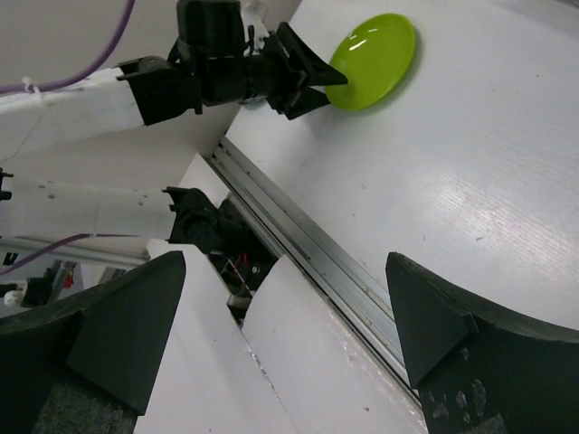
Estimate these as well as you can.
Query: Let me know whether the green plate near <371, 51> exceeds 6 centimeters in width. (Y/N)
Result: Y
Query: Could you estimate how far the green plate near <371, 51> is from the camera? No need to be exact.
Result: about 53 centimeters
